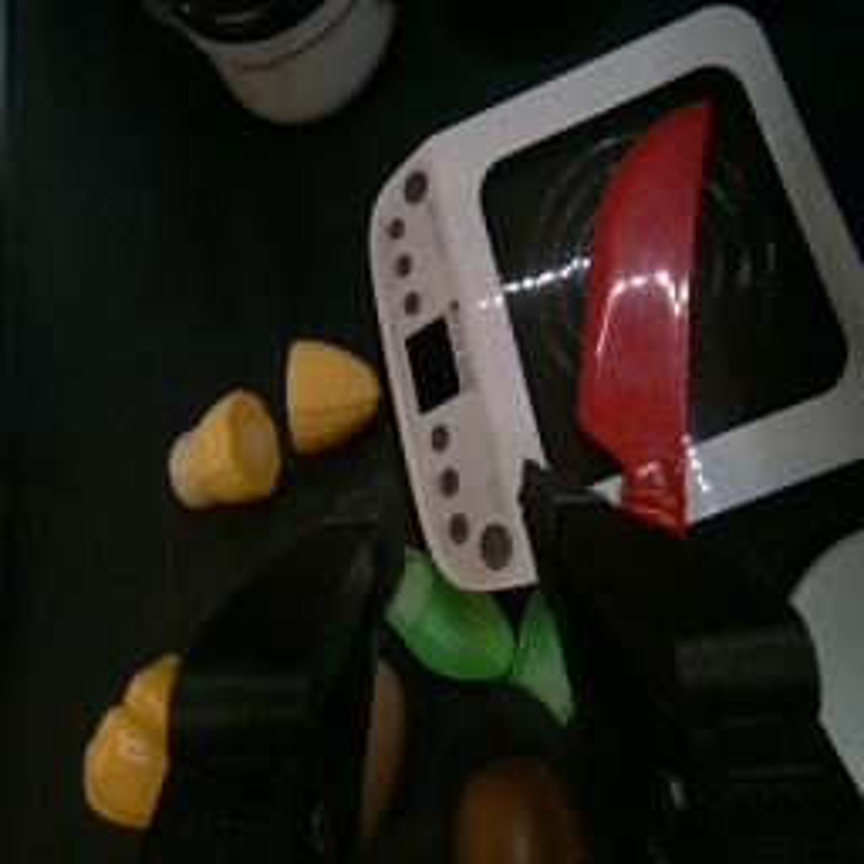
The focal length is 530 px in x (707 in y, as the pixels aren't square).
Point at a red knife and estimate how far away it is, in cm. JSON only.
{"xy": [636, 369], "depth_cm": 20.6}
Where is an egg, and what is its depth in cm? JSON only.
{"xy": [511, 811], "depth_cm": 17.6}
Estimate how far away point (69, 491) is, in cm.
28.3
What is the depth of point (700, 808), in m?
0.066
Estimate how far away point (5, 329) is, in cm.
31.4
